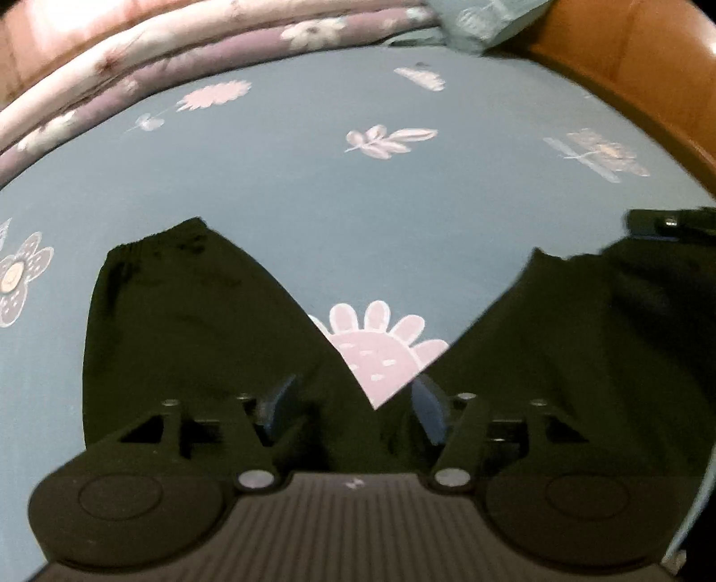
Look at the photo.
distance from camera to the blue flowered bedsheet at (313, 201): 0.319m
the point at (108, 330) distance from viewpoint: 0.215m
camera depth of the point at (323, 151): 0.373m
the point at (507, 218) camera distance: 0.305m
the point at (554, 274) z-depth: 0.231m
